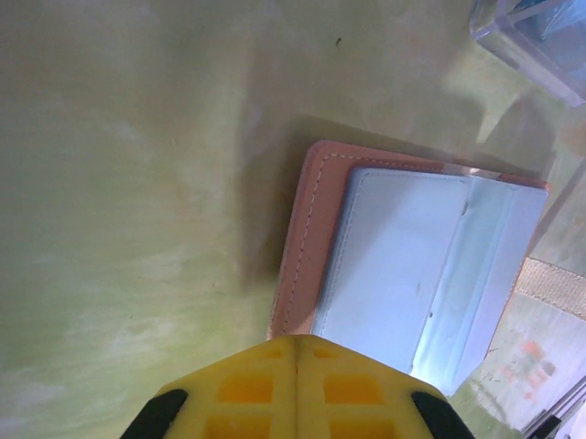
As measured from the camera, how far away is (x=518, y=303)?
0.23 meters

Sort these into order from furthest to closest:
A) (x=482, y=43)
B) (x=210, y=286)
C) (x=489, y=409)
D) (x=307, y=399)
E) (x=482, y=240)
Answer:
(x=489, y=409) → (x=482, y=240) → (x=482, y=43) → (x=210, y=286) → (x=307, y=399)

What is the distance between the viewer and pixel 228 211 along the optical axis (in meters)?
0.08

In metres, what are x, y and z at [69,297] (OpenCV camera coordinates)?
(-0.042, 0.015, 0.068)

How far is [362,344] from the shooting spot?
0.12 meters

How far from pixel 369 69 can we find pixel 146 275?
74mm

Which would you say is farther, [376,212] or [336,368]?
[376,212]

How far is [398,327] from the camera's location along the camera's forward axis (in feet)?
0.41

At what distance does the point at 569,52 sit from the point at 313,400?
0.15 m

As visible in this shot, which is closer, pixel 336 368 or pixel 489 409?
pixel 336 368

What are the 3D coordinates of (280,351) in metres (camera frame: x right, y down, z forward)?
(-0.003, 0.030, 0.081)

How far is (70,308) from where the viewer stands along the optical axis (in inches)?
2.69

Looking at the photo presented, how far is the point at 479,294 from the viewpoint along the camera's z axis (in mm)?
146

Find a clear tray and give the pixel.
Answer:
(522, 37)

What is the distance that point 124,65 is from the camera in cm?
6.1

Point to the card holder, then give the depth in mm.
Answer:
(412, 274), 118 mm

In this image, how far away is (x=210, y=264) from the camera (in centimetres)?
8.4

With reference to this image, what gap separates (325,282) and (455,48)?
0.271ft
